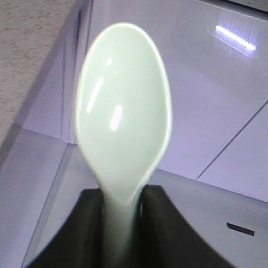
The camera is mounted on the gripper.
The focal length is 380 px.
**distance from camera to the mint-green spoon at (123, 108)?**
12.7 centimetres

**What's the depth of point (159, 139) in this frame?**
12.6 centimetres

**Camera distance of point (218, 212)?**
131.7 centimetres

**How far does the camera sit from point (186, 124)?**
95.7 centimetres

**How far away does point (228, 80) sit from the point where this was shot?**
78.4 centimetres

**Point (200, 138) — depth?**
99.9 centimetres

